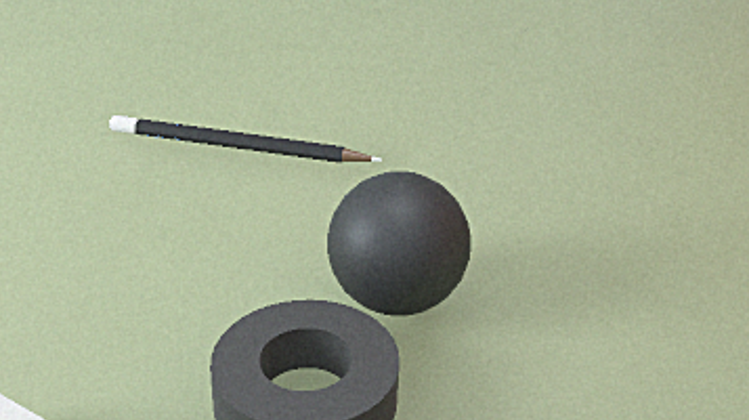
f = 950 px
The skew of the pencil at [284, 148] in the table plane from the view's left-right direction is 12°.
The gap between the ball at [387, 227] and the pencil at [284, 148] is 8.2 cm.
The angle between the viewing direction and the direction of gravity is 57°.
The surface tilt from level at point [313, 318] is 1°.
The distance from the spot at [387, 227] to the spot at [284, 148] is 14.9 cm.
